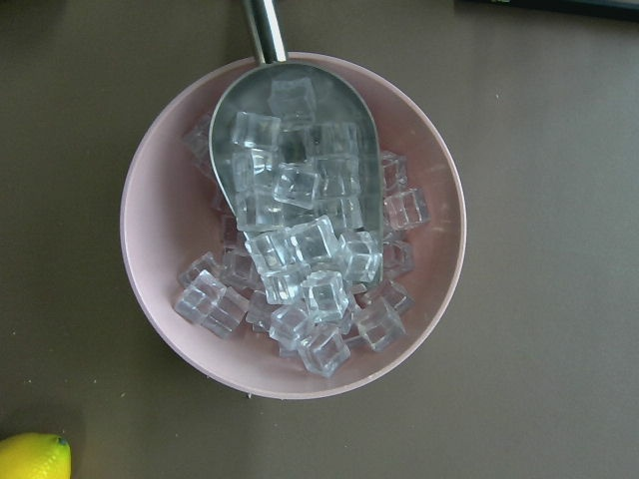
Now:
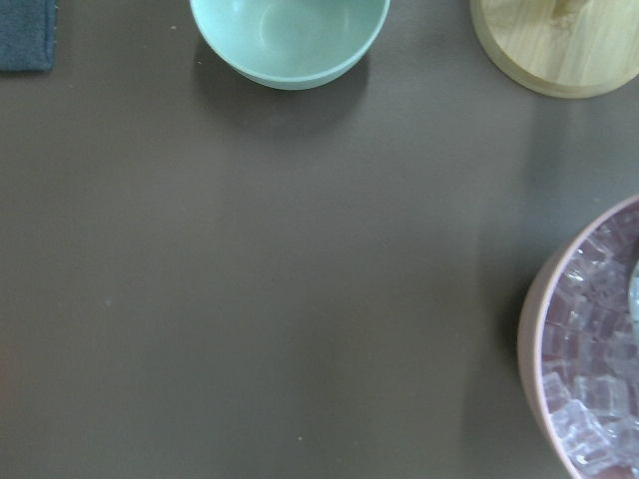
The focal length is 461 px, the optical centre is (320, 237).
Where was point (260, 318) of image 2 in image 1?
out of view
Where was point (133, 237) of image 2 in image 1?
out of view
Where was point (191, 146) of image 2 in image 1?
out of view
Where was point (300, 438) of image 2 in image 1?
[15, 333]
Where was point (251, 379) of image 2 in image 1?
out of view
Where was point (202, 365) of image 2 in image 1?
out of view
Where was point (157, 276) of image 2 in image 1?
out of view
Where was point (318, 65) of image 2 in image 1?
out of view
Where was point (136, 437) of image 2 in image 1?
out of view
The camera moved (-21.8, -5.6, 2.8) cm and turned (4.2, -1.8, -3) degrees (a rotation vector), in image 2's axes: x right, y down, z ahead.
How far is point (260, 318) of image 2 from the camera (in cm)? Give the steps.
Match in image 1: out of view, so can't triangulate
Depth by eye ≈ 34.3 cm
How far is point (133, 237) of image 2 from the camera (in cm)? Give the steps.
Match in image 1: out of view, so can't triangulate
Depth by eye ≈ 35.0 cm
